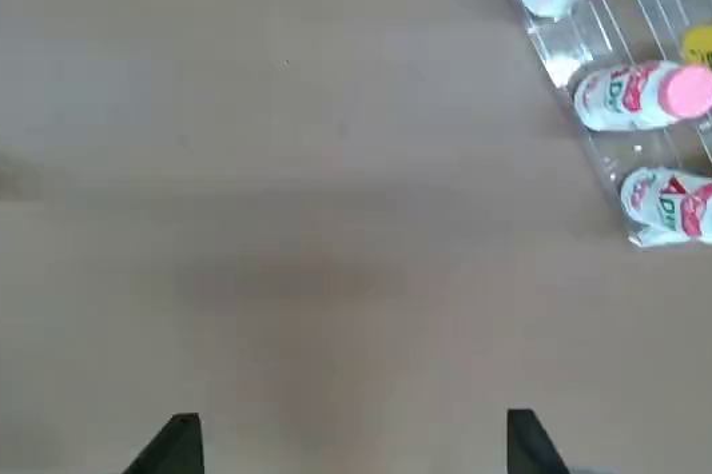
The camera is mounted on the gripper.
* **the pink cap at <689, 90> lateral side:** right
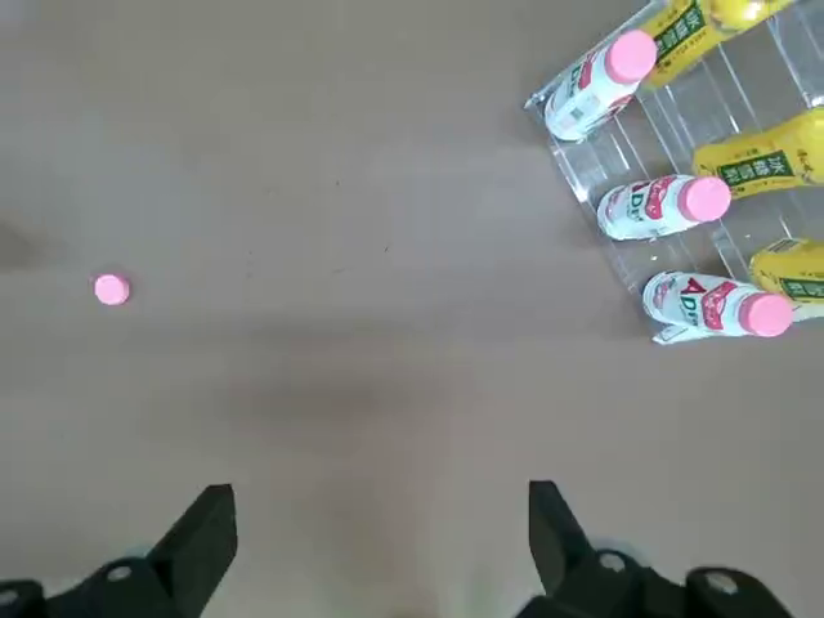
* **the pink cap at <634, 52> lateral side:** right
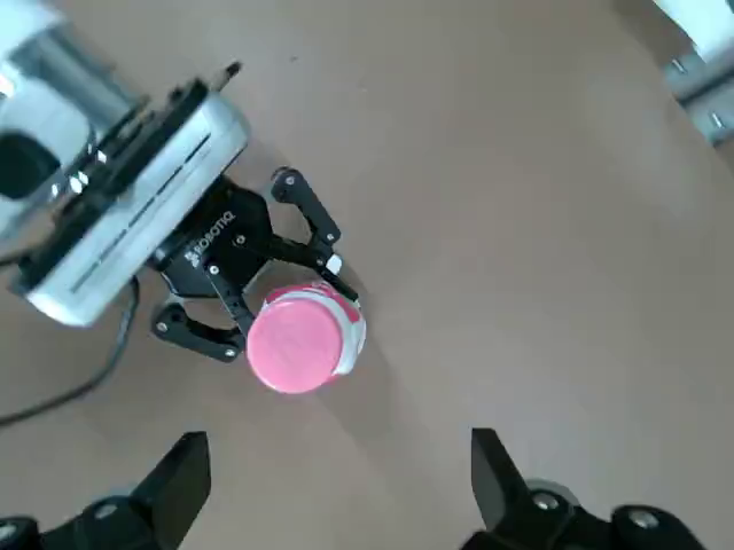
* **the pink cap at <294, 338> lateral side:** left
